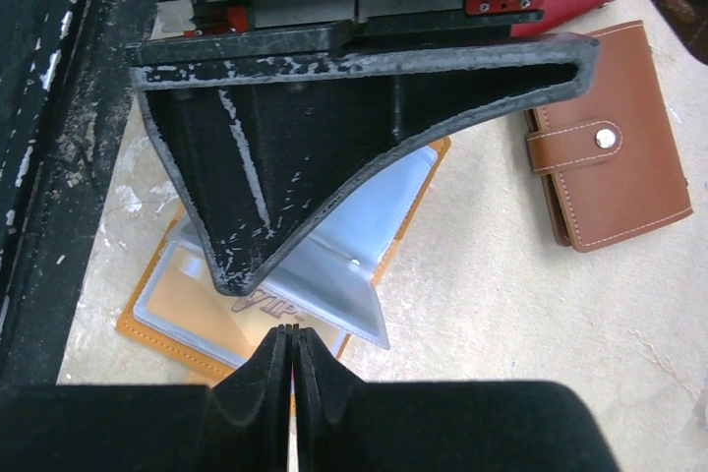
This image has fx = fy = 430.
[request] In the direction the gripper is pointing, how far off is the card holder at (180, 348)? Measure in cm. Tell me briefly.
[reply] 3.4 cm.
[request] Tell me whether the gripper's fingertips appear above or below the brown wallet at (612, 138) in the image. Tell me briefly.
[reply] The gripper's fingertips appear below the brown wallet at (612, 138) in the image.
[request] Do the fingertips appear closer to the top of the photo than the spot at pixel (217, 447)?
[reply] Yes.
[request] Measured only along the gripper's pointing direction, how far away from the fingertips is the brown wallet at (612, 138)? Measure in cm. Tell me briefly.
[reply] It's 10.0 cm.
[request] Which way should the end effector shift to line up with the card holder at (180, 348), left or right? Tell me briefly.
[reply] Going by the photo, left.
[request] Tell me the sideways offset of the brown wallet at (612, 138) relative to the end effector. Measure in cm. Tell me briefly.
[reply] For the brown wallet at (612, 138): 15.7 cm right.
